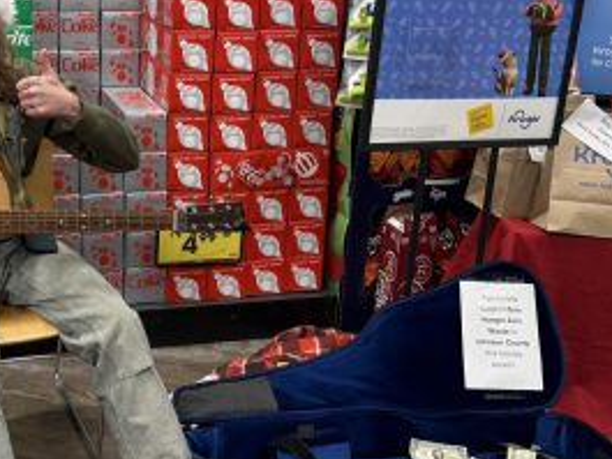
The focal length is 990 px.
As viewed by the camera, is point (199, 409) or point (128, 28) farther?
point (128, 28)

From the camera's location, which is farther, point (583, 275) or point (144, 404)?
point (583, 275)

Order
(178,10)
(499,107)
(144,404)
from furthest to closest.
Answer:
(178,10)
(499,107)
(144,404)

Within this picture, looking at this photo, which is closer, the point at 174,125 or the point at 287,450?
the point at 287,450

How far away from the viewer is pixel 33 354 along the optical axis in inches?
133

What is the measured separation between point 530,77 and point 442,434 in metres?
1.00

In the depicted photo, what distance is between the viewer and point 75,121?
2430 mm

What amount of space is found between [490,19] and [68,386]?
173cm

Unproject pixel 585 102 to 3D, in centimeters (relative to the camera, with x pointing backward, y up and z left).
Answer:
(-304, 38, -82)

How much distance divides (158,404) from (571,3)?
1498mm

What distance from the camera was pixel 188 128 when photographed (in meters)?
3.32

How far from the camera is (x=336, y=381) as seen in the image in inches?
110

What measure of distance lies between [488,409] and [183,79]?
142cm

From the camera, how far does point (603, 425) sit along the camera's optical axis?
3.20m

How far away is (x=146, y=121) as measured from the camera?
10.6 ft

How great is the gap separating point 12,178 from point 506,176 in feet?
5.08

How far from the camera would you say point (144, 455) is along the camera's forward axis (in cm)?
228

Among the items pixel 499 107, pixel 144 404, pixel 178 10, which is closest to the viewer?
pixel 144 404

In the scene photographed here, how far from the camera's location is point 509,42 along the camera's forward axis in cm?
264

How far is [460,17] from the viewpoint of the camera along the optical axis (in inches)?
100

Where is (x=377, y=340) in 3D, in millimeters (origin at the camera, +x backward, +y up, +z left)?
(-2770, -305, -194)

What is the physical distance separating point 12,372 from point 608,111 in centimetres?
209

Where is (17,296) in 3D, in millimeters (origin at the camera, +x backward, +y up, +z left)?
(-2409, -167, 717)
